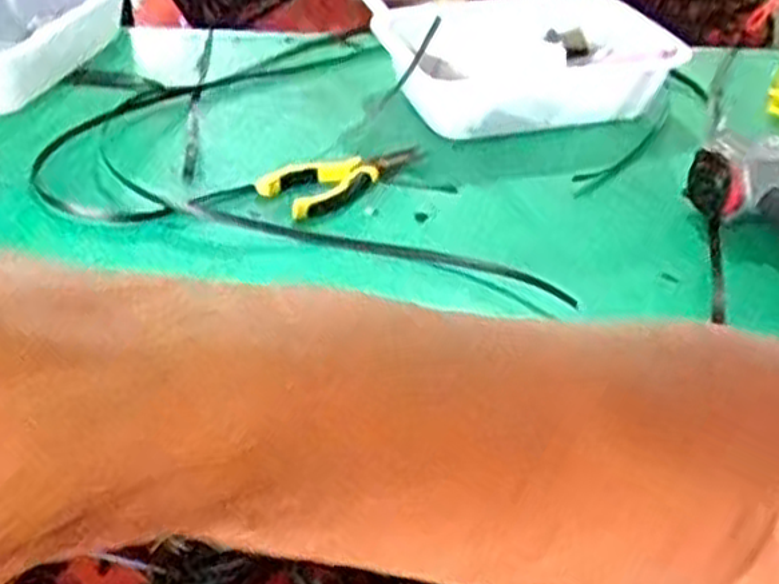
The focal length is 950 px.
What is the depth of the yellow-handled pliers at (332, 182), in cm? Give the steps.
Opposite edges: (257, 180), (416, 158)
Actual size across the view ≈ 14.1 cm
Apparent size = sqrt((416 - 257)^2 + (180 - 158)^2) = 161 px
Depth = focal length * actual size / apparent size = 950 * 14.1 / 161 = 83.2 cm
